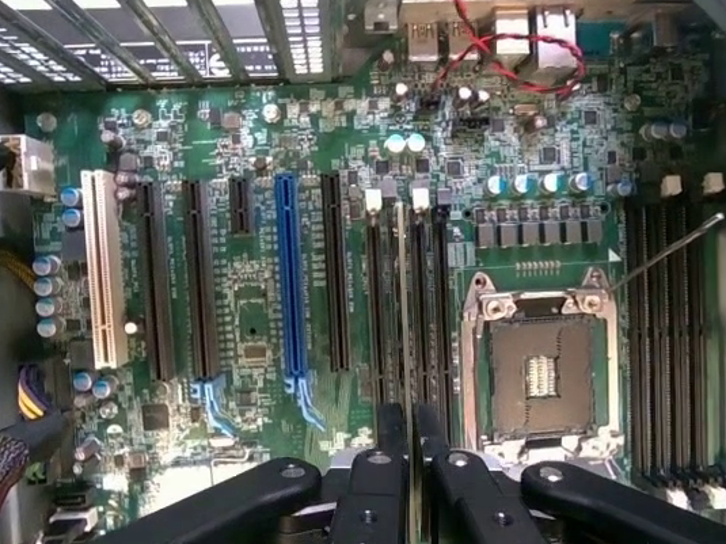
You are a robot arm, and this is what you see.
### Guess how far the surface at (15, 124) is from the lens.
About 240 millimetres from the camera.

### Is distance camera to the surface at (121, 82) smaller than 200 millimetres? True or false?
false

### need distance the surface at (528, 328) to the surface at (514, 460)
I get 64 millimetres.

### Give me the range from the camera to the surface at (514, 460).
The camera is 255 millimetres from the surface at (514, 460).

### Find the distance between the surface at (64, 410) and the camera.
Roughly 235 millimetres from the viewpoint.

### Would the surface at (53, 482) be more than 140 millimetres from the camera in this shot? True or false?
true

